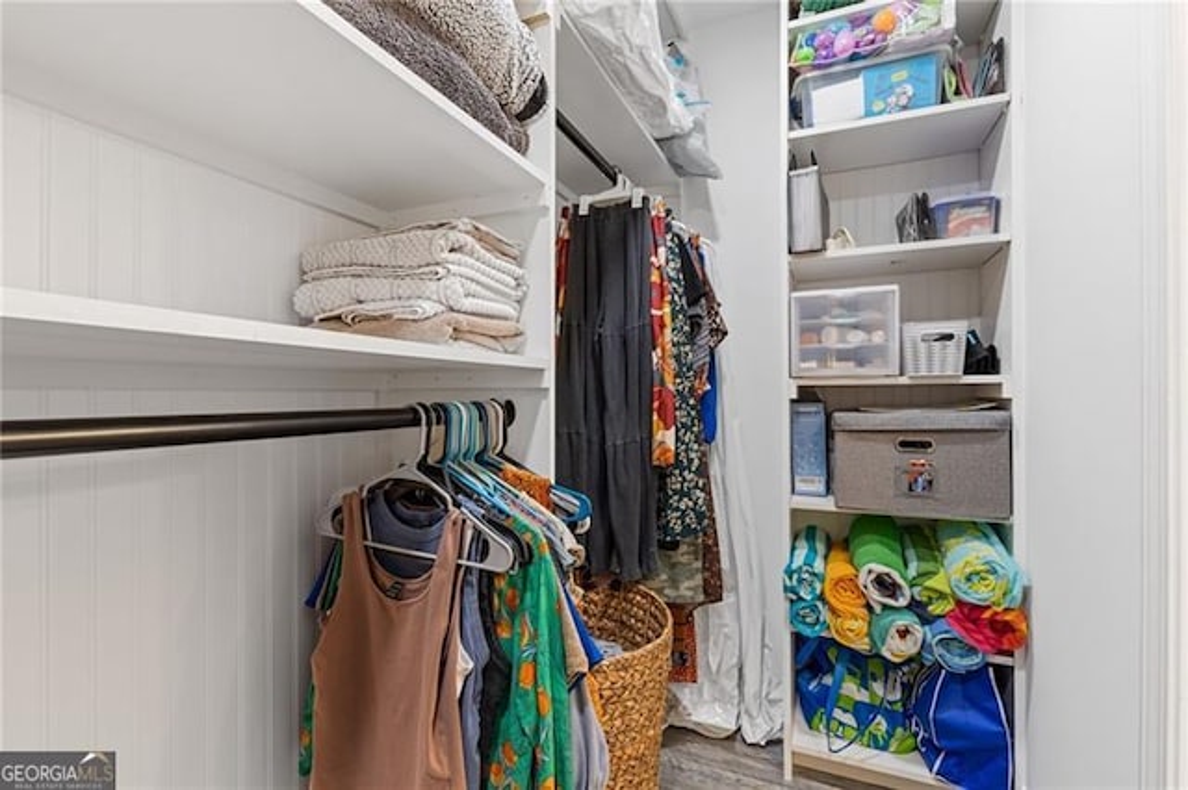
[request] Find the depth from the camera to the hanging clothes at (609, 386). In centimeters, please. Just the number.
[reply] 158.2
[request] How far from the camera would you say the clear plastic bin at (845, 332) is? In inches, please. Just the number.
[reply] 65.0
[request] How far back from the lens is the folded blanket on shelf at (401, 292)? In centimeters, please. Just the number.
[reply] 98.5
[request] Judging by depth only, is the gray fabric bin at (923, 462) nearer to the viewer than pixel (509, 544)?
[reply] No.
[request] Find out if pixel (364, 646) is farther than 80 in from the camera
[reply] No.
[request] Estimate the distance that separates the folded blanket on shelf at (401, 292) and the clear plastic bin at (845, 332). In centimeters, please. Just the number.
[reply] 113.4
